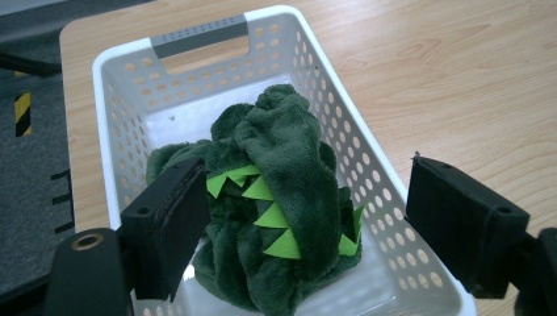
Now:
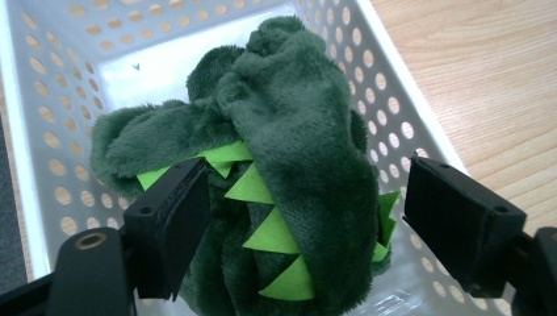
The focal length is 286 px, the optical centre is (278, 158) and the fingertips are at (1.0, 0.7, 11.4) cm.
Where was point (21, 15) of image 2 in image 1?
[107, 85]
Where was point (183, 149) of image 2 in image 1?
[212, 170]
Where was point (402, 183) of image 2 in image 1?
[368, 199]
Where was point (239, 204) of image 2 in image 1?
[249, 209]
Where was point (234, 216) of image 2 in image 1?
[245, 218]
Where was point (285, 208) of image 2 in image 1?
[280, 198]
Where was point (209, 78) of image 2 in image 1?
[228, 125]
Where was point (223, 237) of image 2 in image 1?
[238, 231]
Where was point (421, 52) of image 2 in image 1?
[385, 107]
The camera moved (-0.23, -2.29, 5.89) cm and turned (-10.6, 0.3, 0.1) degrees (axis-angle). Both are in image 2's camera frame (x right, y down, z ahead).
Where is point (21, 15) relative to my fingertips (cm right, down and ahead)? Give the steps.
Same point in image 1: (107, 85)
Lens distortion: small
With the camera's turn undone = (107, 85) rotated by (10.6, -0.3, -0.1) degrees = (93, 25)
Shift in x = 93 − 21 = 72 px
Pixels from centre = 93 − 278 = -185 px
Depth = (focal length × move right − pixels from centre × move ahead) / shift = (286 × (-0.23) − (-185) × 5.89) / 72 = (-65.78 − (-1089.65)) / 72 = 1023.87 / 72 = 14.2 cm
Right of the camera = (x − centre x) × depth / focal length = (21 − 278) × 14.2 / 286 = -12.8 cm
Down from the camera = (y − centre y) × depth / focal length = (15 − 158) × 14.2 / 286 = -7.1 cm
Offset = (right, down, depth) − fingertips = (-12.8, -7.1, 14.2) − (1.0, 0.7, 11.4) = (-13.8, -7.8, 2.8) cm
Between the fingers? no
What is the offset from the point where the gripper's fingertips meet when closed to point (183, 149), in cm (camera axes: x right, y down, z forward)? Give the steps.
Same point in image 1: (212, 170)
Lens distortion: small
With the camera's turn undone = (212, 170) rotated by (10.6, -0.3, -0.1) degrees = (210, 117)
Shift in y = 117 − 149 = -32 px
Pixels from centre = 117 − 158 = -41 px
Depth = (focal length × move down − pixels from centre × move ahead) / shift = (286 × (-2.29) − (-41) × 5.89) / (-32) = (-654.94 − (-241.49)) / (-32) = -413.45 / (-32) = 12.9 cm
Right of the camera = (x − centre x) × depth / focal length = (183 − 278) × 12.9 / 286 = -4.3 cm
Down from the camera = (y − centre y) × depth / focal length = (149 − 158) × 12.9 / 286 = -0.4 cm
Offset = (right, down, depth) − fingertips = (-4.3, -0.4, 12.9) − (1.0, 0.7, 11.4) = (-5.3, -1.1, 1.5) cm
Between the fingers? no
